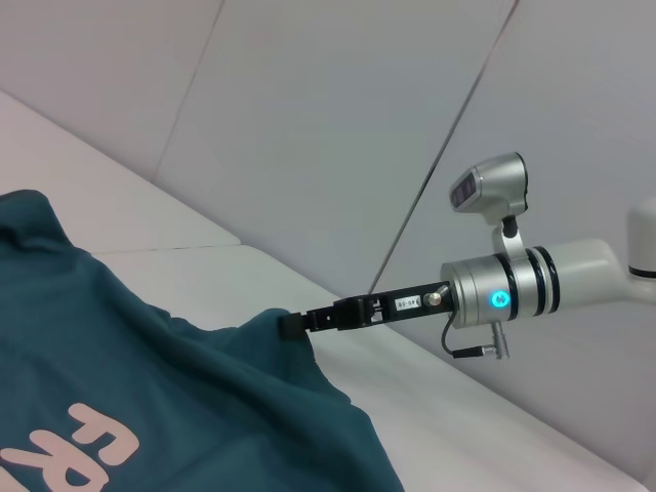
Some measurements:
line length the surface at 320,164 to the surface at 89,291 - 43 centimeters
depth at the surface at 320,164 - 86 centimeters
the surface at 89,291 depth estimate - 50 centimeters
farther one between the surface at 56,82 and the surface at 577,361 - The surface at 56,82
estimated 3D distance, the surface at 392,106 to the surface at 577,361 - 39 centimeters
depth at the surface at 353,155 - 84 centimeters
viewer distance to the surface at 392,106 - 81 centimeters
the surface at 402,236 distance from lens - 82 centimeters
